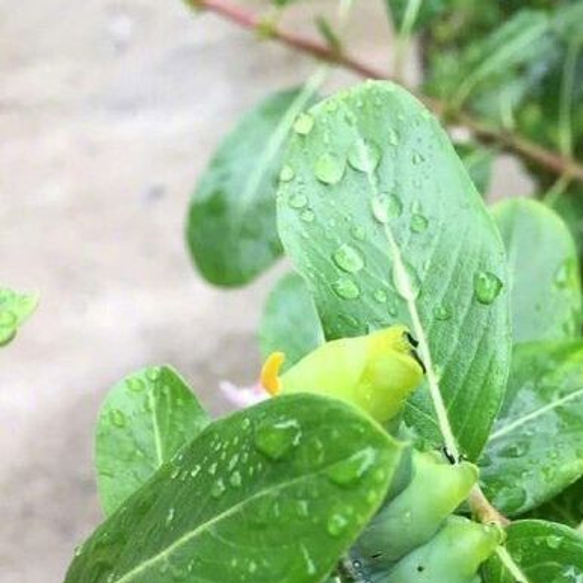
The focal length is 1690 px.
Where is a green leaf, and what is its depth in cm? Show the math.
Location: (402, 252)
Endpoints: (333, 98), (484, 440)
Size in pixels = √((484 − 333)² + (440 − 98)²) = 374 px
True size ≈ 4.3 cm
Depth = focal length × true size / size in pixels = 1690 × 4.3 / 374 = 19.4 cm
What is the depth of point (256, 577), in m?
0.15
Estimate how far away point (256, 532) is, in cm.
15.2
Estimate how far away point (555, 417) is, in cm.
21.6
